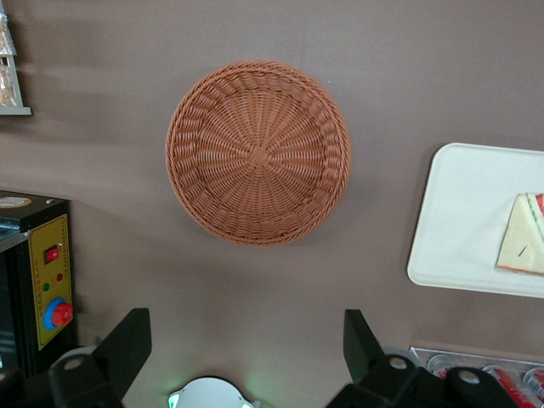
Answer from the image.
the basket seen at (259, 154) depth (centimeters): 55.5
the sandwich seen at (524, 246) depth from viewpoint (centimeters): 55.0
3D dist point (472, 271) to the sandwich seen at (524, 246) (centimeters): 9.6
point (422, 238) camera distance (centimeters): 59.8
